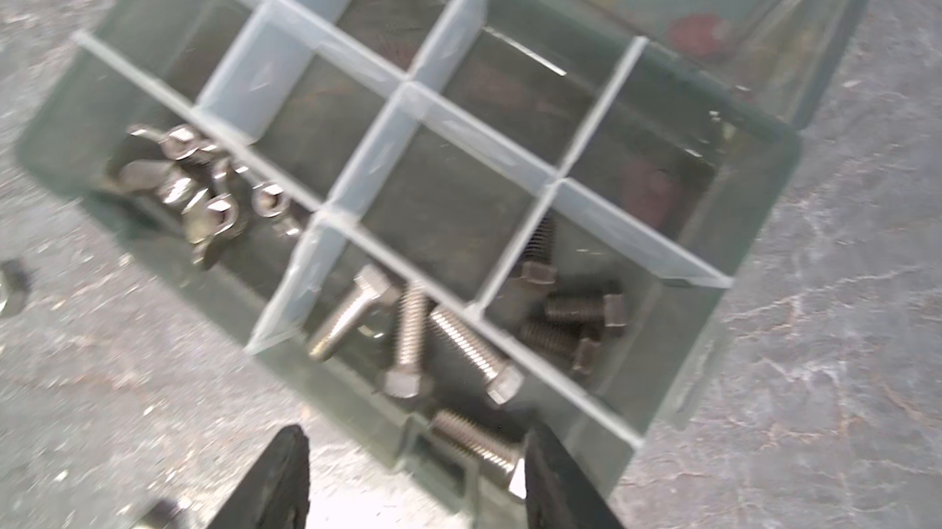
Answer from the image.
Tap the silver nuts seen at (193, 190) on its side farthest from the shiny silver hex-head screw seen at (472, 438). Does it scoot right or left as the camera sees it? Right
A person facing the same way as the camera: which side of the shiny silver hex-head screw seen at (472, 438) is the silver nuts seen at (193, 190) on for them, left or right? Left
